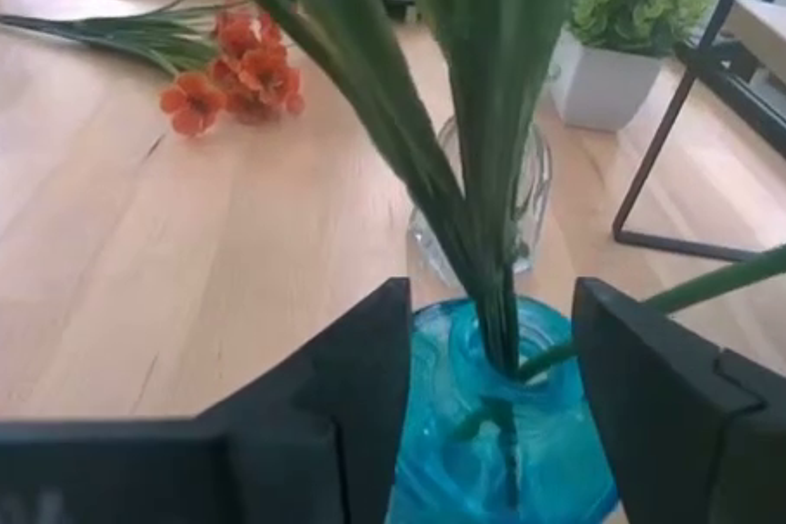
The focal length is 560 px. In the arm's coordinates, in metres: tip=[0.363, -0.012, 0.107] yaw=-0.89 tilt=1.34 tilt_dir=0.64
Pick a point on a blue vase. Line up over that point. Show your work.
Blue vase: pixel (452, 490)
Where the gripper would land: (504, 309)
Gap right in the picture ~ -0.002 m
Gap up in the picture ~ -0.011 m
Picture right, in the arm's axes = (cos(yaw), sin(yaw)) = (cos(-0.89), sin(-0.89)) = (0.629, -0.777)
Picture up, in the arm's axes = (-sin(yaw), cos(yaw)) = (0.777, 0.629)
Move = gap right * picture right + gap up * picture up = -0.002 * (0.629, -0.777) + (-0.011) * (0.777, 0.629) = (-0.010, -0.005) m
Target = tip + move = (0.363, -0.012) + (-0.010, -0.005) = (0.353, -0.017) m
Distance to move = sqrt((-0.010)**2 + (-0.005)**2) = 0.011 m
Lined up already (within 0.02 m)? 0.011 < 0.02, so yes
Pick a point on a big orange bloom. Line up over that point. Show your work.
Big orange bloom: pixel (194, 101)
Where the gripper would land: (504, 309)
Gap right in the picture ~ -0.152 m
Gap up in the picture ~ 0.235 m
Picture right, in the arm's axes = (cos(yaw), sin(yaw)) = (cos(-0.89), sin(-0.89)) = (0.629, -0.777)
Picture up, in the arm's axes = (-sin(yaw), cos(yaw)) = (0.777, 0.629)
Move = gap right * picture right + gap up * picture up = -0.152 * (0.629, -0.777) + 0.235 * (0.777, 0.629) = (0.087, 0.266) m
Target = tip + move = (0.363, -0.012) + (0.087, 0.266) = (0.450, 0.254) m
Distance to move = sqrt(0.087**2 + 0.266**2) = 0.280 m
Lined up already (within 0.02 m)? 0.280 >= 0.02, so no
